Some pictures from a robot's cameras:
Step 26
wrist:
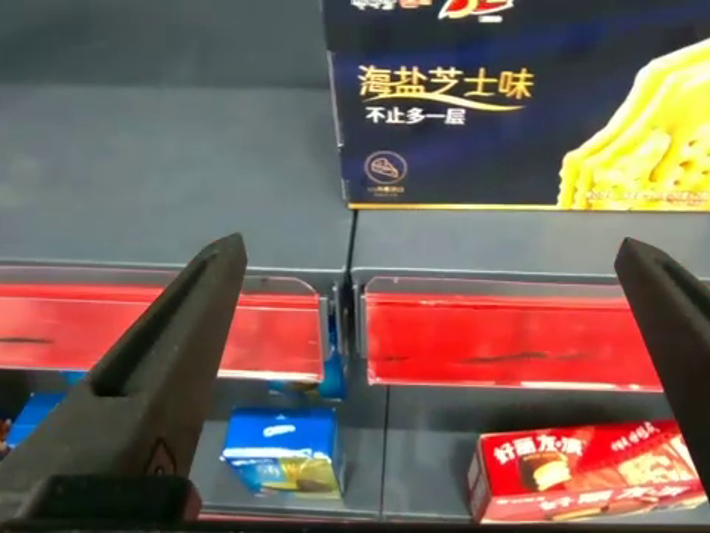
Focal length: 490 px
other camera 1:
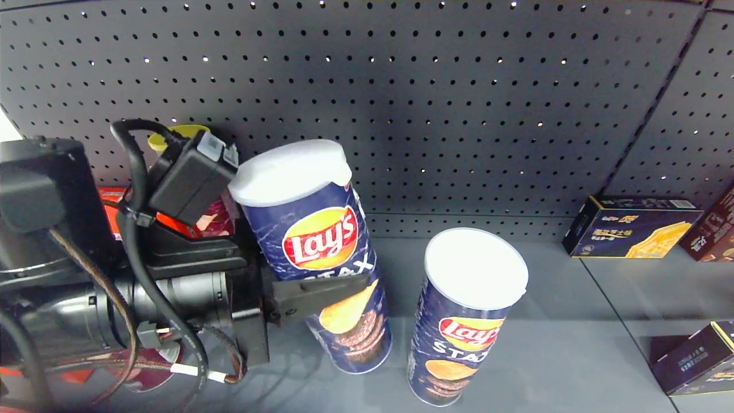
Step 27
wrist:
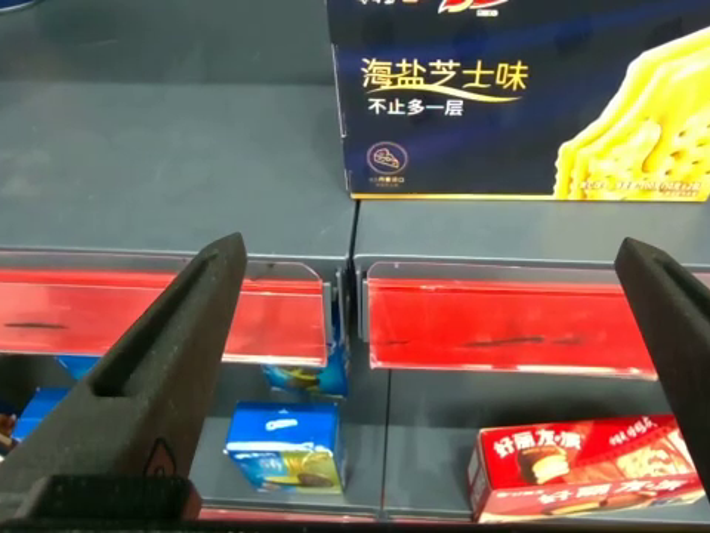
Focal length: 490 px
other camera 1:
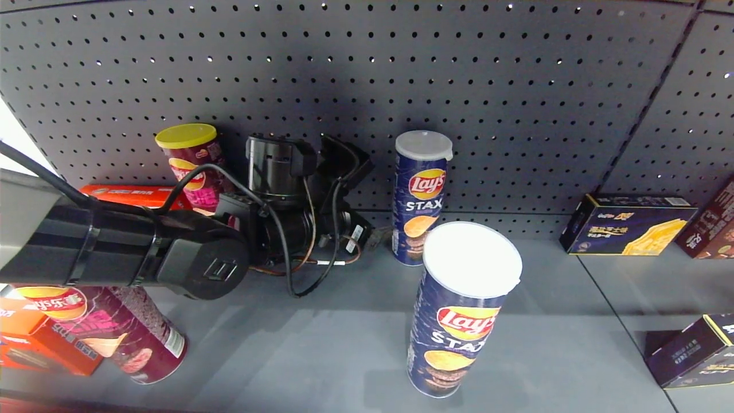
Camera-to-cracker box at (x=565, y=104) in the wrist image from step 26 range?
16.9 centimeters

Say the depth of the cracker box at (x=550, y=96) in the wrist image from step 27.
17.7 centimeters

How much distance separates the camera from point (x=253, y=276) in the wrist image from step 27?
20.7 centimeters

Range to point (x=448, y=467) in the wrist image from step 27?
53.6 centimeters

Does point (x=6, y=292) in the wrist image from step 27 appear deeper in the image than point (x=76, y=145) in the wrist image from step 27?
No

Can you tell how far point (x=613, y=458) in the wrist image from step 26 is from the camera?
42.4 centimeters

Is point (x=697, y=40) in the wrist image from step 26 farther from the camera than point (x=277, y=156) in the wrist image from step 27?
No

